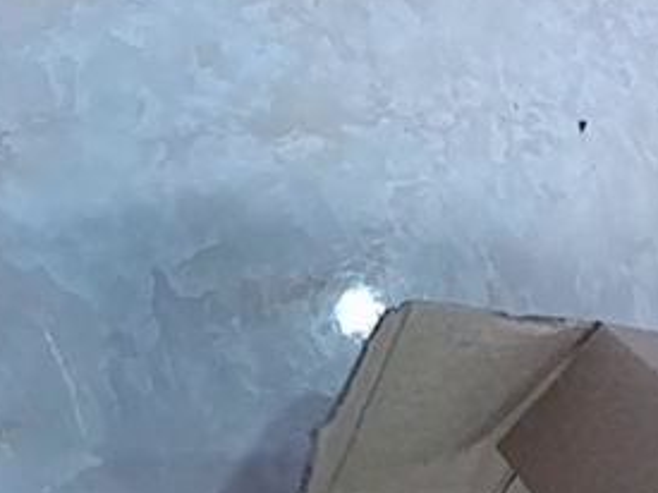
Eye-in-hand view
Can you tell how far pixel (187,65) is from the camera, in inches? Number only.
9.8
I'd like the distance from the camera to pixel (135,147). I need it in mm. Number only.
232
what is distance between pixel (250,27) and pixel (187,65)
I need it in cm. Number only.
2.8
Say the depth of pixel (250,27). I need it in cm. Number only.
26.5
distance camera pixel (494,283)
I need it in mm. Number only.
274
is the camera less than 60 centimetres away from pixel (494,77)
yes
